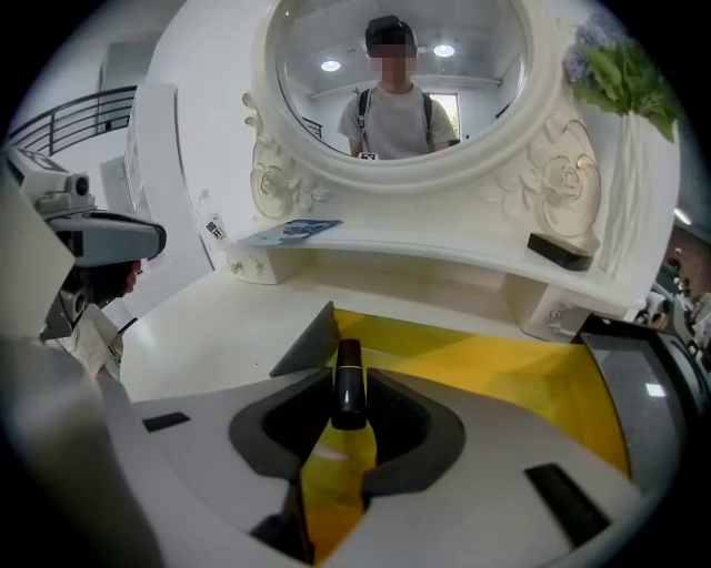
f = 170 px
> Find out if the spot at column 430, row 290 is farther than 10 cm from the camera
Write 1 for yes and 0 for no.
1
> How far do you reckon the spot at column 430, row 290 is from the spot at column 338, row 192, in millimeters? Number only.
224
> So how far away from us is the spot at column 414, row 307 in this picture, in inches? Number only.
8.5
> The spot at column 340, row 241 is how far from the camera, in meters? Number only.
0.191
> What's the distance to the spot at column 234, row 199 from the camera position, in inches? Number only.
14.3
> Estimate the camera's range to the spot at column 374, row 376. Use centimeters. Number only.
9.2
